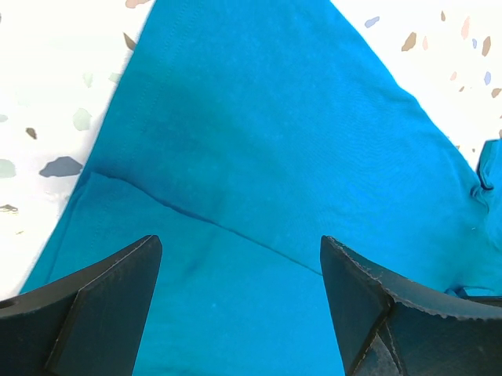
- Measure how far the cloth at (259, 157) is from the gripper's fingertips. [centimetres] Use a full sentence.
- From the fingertips, the distance to the cloth at (259, 157) comes to 8.5 cm.
